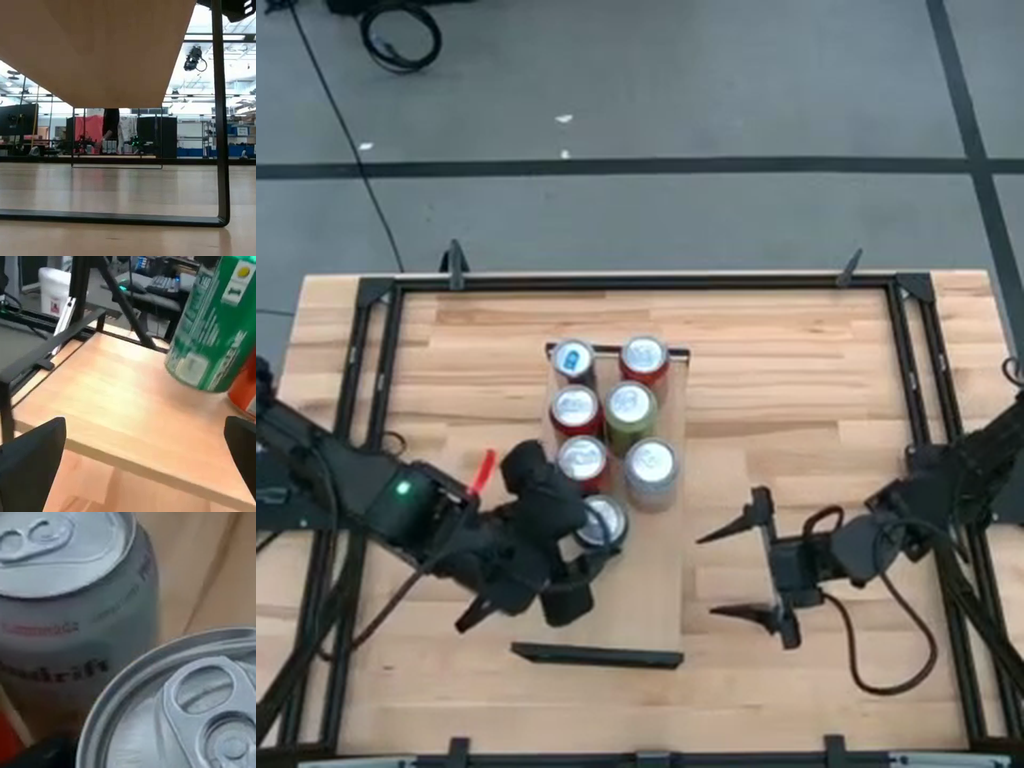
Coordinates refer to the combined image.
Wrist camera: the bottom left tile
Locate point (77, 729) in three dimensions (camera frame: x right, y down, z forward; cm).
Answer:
(-1.8, 3.3, 18.8)

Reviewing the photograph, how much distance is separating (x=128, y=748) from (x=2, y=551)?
8.8 cm

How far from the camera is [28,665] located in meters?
0.157

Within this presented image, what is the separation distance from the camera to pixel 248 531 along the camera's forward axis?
1.724 ft

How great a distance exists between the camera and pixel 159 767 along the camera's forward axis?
8.7cm

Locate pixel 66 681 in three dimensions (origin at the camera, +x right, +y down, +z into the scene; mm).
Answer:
(-19, 13, 162)

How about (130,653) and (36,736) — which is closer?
(130,653)

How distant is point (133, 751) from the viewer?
0.296 feet

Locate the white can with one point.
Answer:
[61,589]

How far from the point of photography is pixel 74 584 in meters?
0.145

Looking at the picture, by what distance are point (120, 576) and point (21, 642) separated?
3.5cm

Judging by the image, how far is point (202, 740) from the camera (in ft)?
0.283

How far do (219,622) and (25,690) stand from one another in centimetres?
31.3

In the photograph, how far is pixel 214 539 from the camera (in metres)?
0.522

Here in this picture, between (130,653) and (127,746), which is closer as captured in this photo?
(127,746)

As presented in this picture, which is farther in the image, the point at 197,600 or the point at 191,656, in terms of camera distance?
the point at 197,600

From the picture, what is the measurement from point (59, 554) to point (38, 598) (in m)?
0.017

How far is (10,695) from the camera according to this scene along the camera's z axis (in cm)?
18.0
